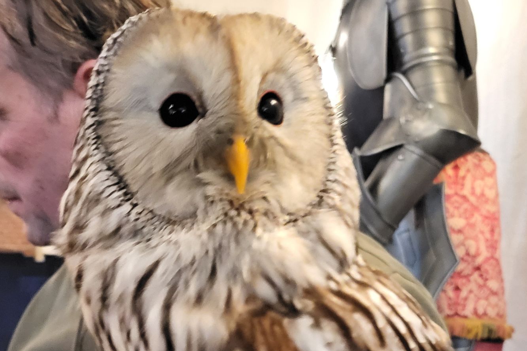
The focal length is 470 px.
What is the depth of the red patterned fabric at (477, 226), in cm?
82.5
